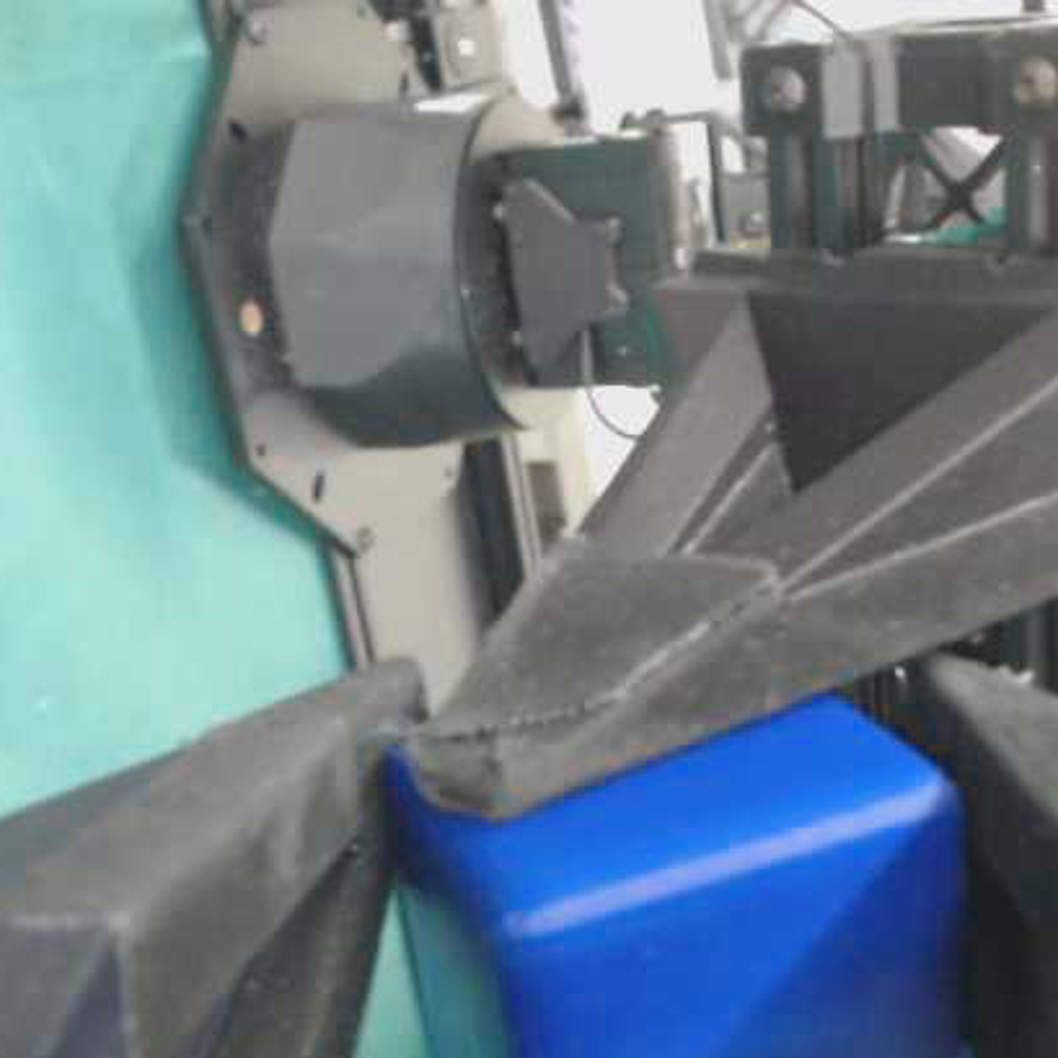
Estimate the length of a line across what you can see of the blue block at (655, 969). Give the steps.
Actual size ~ 4.3 cm
Edges: (426, 996), (958, 935)
Apparent size = sqrt((958 - 426)**2 + (996 - 935)**2) = 535 px
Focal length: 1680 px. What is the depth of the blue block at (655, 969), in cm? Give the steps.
Distance = focal length * actual size / apparent size = 1680 * 4.3 / 535 = 13.5 cm
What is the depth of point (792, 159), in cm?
17.9
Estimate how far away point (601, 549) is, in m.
0.150
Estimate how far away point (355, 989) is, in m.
0.140
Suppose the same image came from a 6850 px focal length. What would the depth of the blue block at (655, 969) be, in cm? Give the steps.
Distance = focal length * actual size / apparent size = 6850 * 4.3 / 535 = 55.1 cm
